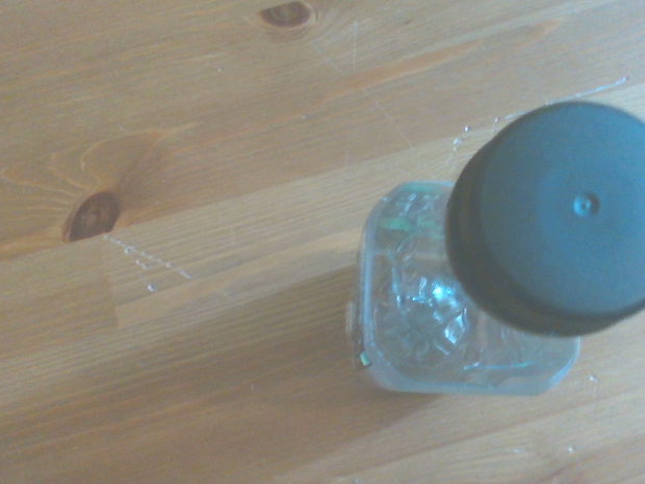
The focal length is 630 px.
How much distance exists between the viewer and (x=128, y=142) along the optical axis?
32.0 centimetres

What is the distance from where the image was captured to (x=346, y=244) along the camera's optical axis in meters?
0.308

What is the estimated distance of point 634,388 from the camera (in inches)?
11.51

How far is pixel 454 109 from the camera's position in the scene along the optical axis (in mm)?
322

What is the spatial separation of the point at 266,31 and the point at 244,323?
15.2cm

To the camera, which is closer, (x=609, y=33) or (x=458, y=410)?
(x=458, y=410)

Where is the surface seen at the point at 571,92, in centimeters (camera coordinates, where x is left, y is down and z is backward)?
(-12.6, -7.6, -32.3)

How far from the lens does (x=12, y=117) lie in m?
0.324

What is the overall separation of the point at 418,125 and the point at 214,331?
0.144 metres

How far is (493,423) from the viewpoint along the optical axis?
289mm

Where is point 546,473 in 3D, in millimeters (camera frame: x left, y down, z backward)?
(-100, 104, -285)

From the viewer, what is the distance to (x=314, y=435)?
289mm

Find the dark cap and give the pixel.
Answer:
(560, 215)

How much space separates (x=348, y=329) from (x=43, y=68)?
0.206m

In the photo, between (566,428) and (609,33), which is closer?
(566,428)

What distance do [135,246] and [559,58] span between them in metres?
0.233

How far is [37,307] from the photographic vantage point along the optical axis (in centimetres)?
30.3
